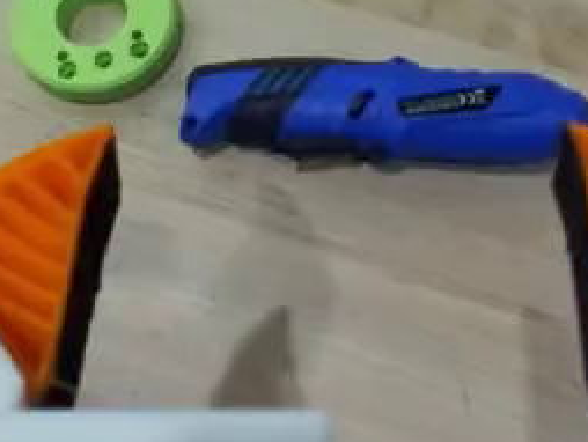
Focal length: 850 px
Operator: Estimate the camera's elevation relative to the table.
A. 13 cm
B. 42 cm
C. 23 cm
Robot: B. 42 cm
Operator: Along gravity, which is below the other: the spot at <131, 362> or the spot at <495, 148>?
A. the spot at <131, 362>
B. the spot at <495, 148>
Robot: A. the spot at <131, 362>
